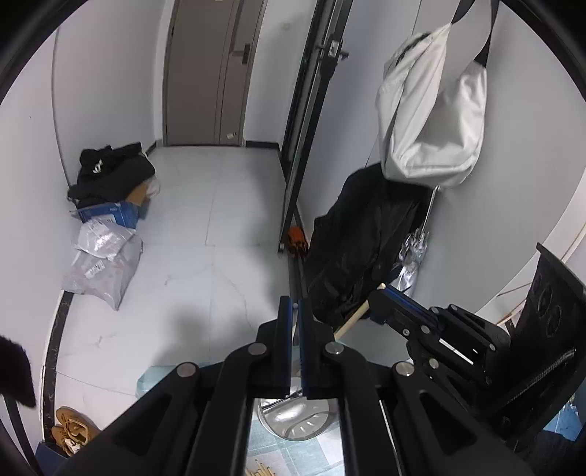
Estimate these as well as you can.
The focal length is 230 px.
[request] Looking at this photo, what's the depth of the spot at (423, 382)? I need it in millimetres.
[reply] About 50 mm
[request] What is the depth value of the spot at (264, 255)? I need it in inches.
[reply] About 45.7 in
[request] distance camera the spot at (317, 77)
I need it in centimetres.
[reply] About 61.0 cm
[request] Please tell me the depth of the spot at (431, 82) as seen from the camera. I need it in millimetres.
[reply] About 225 mm
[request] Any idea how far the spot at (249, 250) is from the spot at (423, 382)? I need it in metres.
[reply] About 1.146 m
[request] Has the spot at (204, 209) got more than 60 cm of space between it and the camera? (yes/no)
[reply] Yes
